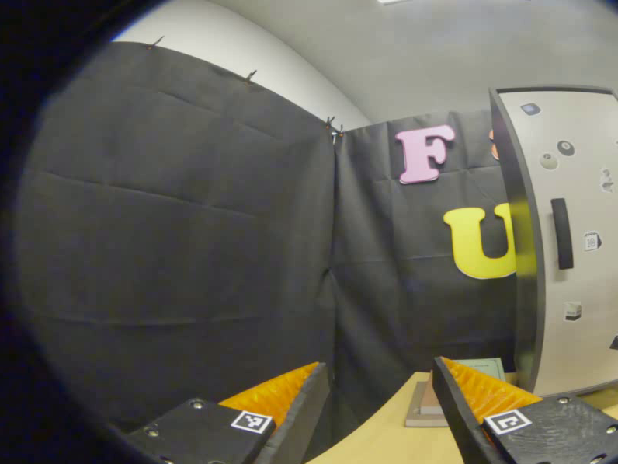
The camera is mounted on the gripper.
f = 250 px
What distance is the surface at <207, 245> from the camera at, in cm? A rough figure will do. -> 84cm.
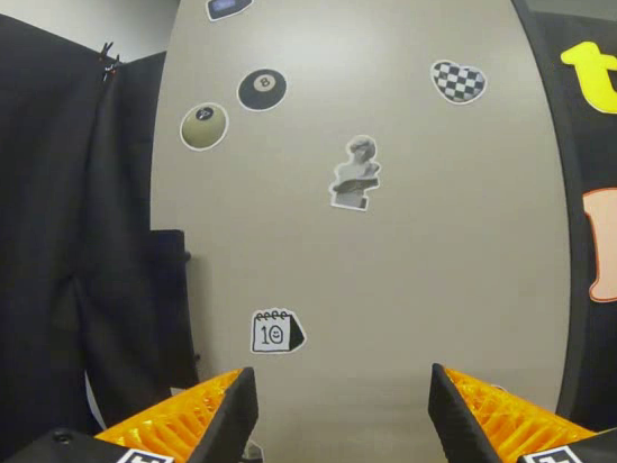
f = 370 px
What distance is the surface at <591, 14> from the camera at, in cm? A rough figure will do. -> 65cm.
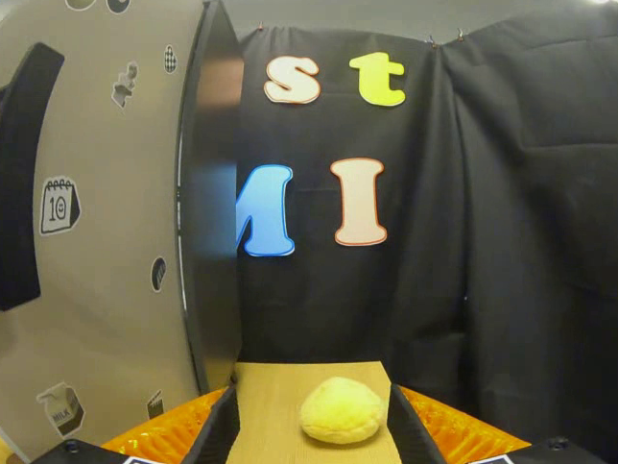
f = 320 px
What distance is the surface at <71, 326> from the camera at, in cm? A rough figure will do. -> 15cm.
